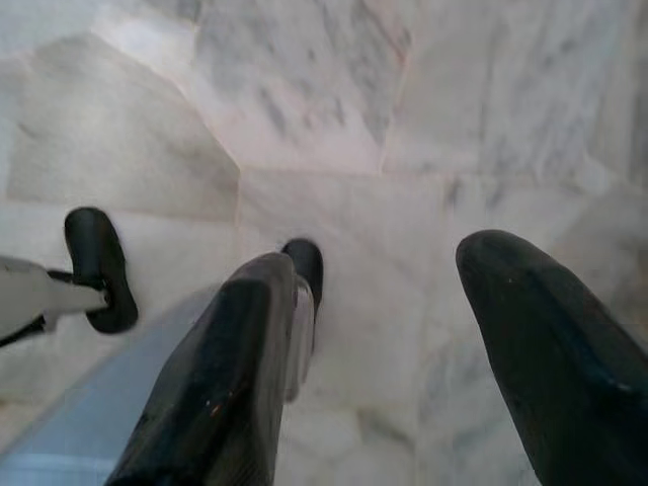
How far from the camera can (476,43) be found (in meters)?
0.619

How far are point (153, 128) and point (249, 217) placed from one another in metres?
0.191

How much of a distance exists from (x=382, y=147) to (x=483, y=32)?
9.20 inches

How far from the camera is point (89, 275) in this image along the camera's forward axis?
1.911ft

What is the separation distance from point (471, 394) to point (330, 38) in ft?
1.985

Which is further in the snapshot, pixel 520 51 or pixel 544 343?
pixel 520 51

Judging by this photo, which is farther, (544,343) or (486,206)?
(486,206)

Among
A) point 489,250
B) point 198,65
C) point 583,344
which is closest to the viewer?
point 583,344

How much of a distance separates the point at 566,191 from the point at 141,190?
66.5 cm

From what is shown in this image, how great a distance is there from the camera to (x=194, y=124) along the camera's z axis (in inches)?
23.71

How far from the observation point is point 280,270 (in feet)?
0.283

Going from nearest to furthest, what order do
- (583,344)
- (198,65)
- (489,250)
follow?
(583,344) < (489,250) < (198,65)

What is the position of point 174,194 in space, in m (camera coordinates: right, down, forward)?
(-0.223, -0.070, 0.611)

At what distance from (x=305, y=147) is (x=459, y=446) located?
0.552 metres

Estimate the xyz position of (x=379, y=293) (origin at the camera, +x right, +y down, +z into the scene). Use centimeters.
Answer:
(8.7, 8.2, 64.6)

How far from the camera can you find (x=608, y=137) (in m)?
0.651

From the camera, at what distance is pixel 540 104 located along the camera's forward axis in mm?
637

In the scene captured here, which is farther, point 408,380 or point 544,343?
point 408,380

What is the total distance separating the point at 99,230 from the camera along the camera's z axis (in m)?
0.592

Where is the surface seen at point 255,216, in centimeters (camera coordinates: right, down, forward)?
(-10.3, -3.8, 62.1)

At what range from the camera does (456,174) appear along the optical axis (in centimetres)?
63.6

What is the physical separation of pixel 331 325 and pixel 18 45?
60.8 cm

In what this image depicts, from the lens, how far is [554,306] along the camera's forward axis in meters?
0.065
